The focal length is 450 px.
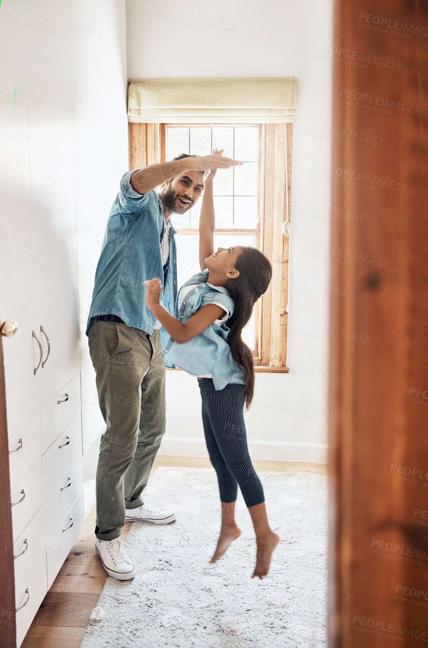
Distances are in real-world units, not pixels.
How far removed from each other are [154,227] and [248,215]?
3.68ft

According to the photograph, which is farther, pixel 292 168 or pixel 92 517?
pixel 292 168

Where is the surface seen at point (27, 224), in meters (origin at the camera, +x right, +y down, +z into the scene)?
(-0.56, -0.30, 1.35)

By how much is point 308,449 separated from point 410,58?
2587 millimetres

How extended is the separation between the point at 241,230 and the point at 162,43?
1134mm

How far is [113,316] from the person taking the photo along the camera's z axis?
171cm

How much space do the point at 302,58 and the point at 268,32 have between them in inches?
9.3

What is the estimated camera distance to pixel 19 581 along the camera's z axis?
130 centimetres

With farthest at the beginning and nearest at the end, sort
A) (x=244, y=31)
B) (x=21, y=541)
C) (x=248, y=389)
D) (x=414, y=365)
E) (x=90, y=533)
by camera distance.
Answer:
(x=244, y=31)
(x=90, y=533)
(x=248, y=389)
(x=21, y=541)
(x=414, y=365)

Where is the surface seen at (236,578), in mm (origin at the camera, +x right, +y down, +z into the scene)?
(88, 1004, 1769)

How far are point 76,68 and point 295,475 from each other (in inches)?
91.0

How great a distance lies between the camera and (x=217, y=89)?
98.3 inches

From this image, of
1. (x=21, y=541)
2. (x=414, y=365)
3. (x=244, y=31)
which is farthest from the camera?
(x=244, y=31)

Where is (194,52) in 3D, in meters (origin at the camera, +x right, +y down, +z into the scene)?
(-0.11, -1.53, 2.52)

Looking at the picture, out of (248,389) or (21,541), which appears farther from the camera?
(248,389)

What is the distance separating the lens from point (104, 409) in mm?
1772

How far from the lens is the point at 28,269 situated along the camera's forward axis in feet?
4.46

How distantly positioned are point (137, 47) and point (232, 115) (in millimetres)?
677

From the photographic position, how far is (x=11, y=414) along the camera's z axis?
4.09ft

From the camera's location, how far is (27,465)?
1372 millimetres

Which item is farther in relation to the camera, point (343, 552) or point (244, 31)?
point (244, 31)

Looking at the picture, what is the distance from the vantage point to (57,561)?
1.65 meters

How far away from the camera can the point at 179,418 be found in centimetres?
282
